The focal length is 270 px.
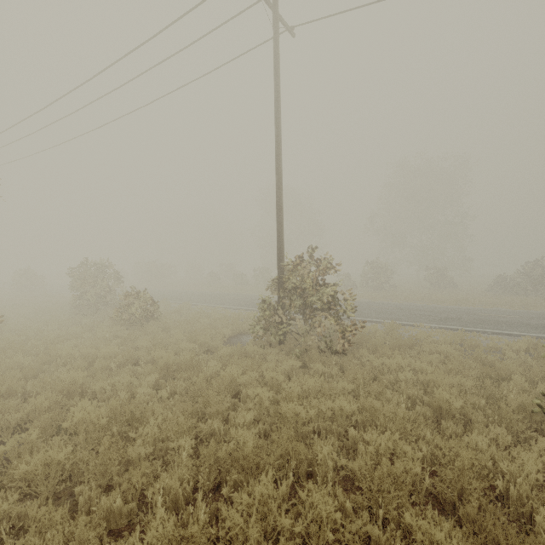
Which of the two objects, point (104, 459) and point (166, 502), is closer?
point (166, 502)

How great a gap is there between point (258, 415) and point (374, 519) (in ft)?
9.58

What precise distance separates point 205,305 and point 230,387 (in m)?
13.6

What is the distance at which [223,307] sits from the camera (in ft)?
61.5

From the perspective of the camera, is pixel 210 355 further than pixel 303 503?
Yes

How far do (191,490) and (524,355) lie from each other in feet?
33.5

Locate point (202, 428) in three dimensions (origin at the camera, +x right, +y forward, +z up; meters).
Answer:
(-1.33, 5.16, -2.96)

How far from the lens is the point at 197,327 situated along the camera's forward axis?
40.7 ft

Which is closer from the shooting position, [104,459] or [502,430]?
[104,459]

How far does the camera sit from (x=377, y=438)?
4355 millimetres

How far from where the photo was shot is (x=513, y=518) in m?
3.52

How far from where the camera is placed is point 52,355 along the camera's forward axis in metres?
8.70

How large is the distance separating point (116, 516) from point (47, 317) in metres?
15.5

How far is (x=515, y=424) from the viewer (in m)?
4.92

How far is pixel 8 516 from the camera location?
3.53m

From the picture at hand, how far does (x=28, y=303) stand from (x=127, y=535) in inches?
914

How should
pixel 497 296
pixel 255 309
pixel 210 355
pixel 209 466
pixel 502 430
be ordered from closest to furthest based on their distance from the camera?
pixel 209 466, pixel 502 430, pixel 210 355, pixel 255 309, pixel 497 296

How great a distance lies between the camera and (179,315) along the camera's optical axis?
49.8 feet

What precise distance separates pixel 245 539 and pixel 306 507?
0.77 metres

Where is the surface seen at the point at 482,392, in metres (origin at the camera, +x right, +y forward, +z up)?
(4.89, 6.34, -2.79)

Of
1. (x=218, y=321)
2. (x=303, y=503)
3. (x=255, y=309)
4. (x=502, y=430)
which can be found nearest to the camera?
(x=303, y=503)

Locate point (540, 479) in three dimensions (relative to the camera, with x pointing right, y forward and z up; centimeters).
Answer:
(356, 362, -274)

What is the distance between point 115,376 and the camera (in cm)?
723
